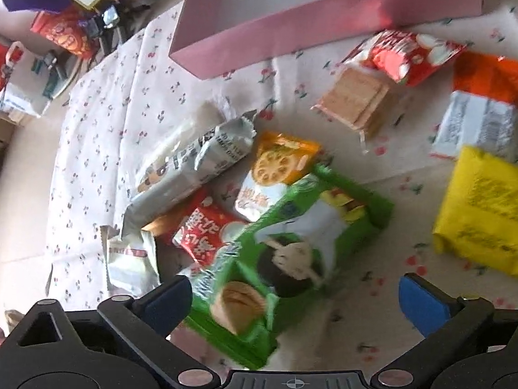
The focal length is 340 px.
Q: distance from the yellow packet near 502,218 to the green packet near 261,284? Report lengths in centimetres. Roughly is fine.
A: 12 centimetres
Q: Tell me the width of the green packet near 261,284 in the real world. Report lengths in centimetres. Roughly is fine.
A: 5 centimetres, roughly.
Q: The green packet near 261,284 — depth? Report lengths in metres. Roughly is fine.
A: Maybe 0.16 metres.
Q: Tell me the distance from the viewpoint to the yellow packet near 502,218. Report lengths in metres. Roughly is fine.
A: Roughly 0.15 metres from the viewpoint.
